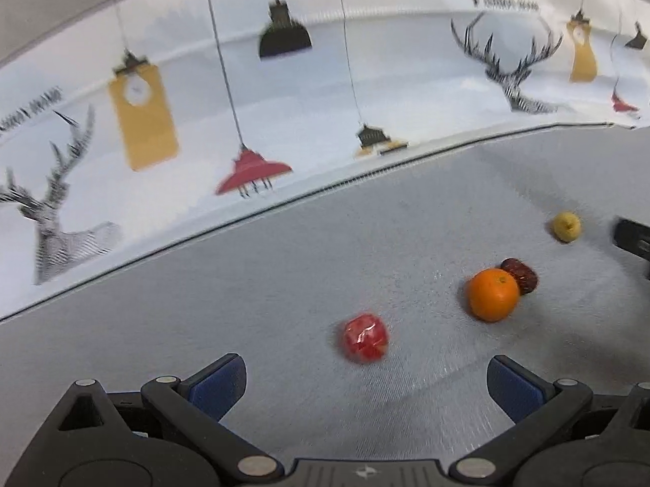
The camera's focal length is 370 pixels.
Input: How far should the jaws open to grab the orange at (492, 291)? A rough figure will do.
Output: 4 centimetres
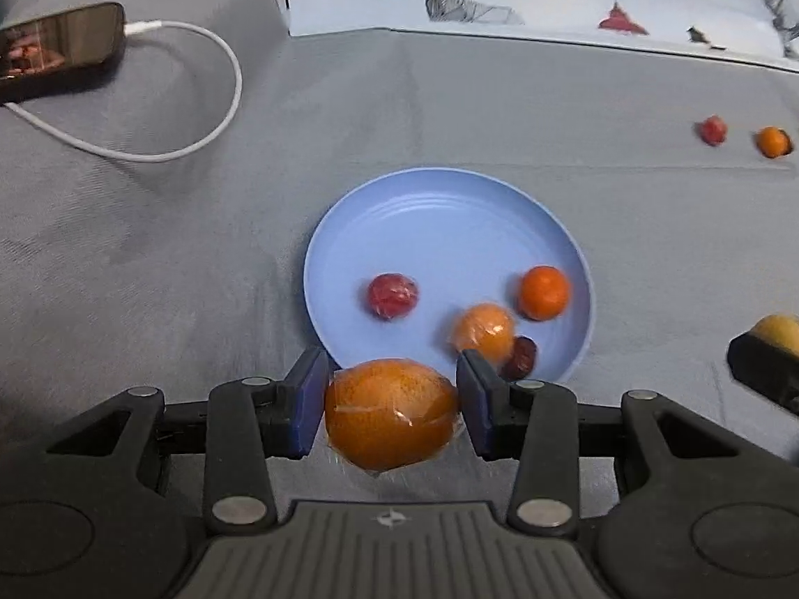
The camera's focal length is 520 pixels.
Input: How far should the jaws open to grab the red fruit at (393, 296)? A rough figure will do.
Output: 3 centimetres
